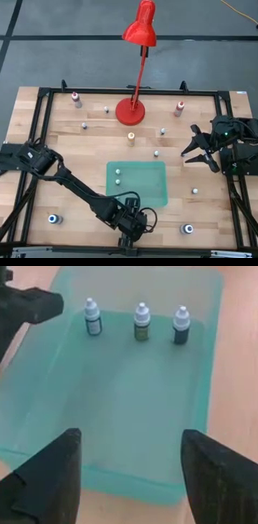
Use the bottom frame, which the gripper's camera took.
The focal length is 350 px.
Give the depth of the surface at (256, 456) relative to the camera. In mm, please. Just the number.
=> 333
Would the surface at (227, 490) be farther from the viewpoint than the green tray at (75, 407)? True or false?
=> false
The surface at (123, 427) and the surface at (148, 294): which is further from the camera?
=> surface at (148, 294)
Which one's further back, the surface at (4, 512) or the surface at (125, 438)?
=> surface at (125, 438)
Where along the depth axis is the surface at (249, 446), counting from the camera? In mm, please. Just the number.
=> 339
